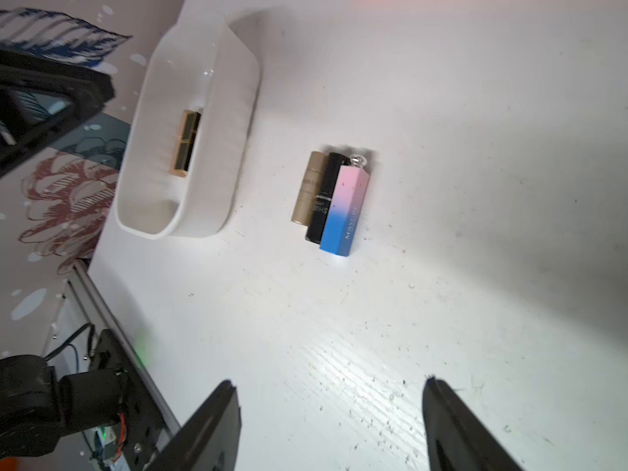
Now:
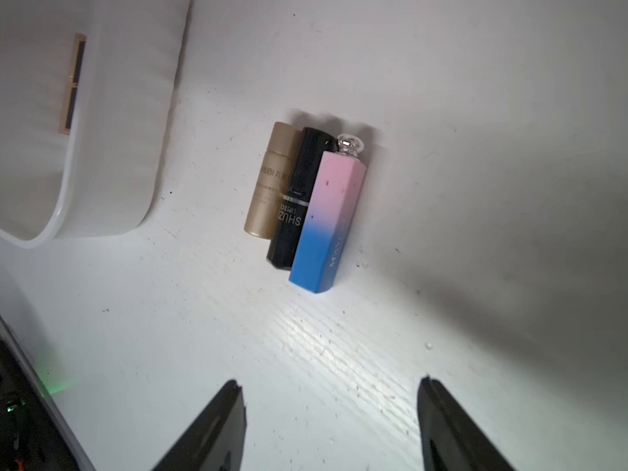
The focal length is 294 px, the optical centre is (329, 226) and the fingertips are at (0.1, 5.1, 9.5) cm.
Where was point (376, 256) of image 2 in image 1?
[376, 231]
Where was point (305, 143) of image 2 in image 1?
[330, 162]
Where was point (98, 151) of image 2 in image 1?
[203, 175]
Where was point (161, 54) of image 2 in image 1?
[239, 116]
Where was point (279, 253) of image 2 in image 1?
[313, 232]
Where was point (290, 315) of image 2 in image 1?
[320, 277]
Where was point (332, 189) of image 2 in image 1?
[346, 188]
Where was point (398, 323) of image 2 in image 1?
[391, 274]
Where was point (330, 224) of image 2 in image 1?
[345, 209]
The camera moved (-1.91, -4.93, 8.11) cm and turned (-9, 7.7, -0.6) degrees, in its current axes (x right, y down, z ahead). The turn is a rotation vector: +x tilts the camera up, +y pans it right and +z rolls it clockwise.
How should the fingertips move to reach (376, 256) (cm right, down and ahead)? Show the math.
In image 1: (376, 231)
Lens distortion: small
With the camera's turn undone = (376, 231) rotated by (9, -7.7, 0.6) degrees = (336, 185)
Disparity in y = 185 − 256 = -71 px
Pixels from centre = 185 − 226 = -41 px
Depth = (focal length × move down − pixels from centre × move ahead) / disparity = (294 × (-4.93) − (-41) × 8.11) / (-71) = (-1449.42 − (-332.51)) / (-71) = -1116.91 / (-71) = 15.7 cm
Right of the camera = (x − centre x) × depth / focal length = (376 − 329) × 15.7 / 294 = 2.5 cm
Down from the camera = (y − centre y) × depth / focal length = (256 − 226) × 15.7 / 294 = 1.6 cm
From the fingertips = (right, down, depth) − fingertips = (2.5, 1.6, 15.7) − (0.1, 5.1, 9.5) = (2.4, -3.5, 6.2) cm
Between the fingers? no
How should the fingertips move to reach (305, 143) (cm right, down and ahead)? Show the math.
In image 1: (330, 162)
Lens distortion: small
With the camera's turn undone = (330, 162) rotated by (9, -7.7, 0.6) degrees = (290, 110)
Disparity in y = 110 − 143 = -33 px
Pixels from centre = 110 − 226 = -116 px
Depth = (focal length × move down − pixels from centre × move ahead) / disparity = (294 × (-4.93) − (-116) × 8.11) / (-33) = (-1449.42 − (-940.76)) / (-33) = -508.66 / (-33) = 15.4 cm
Right of the camera ≈ -1.3 cm
Down from the camera ≈ -4.1 cm
From the fingertips = (right, down, depth) − fingertips = (-1.3, -4.1, 15.4) − (0.1, 5.1, 9.5) = (-1.4, -9.2, 5.9) cm
Between the fingers? no
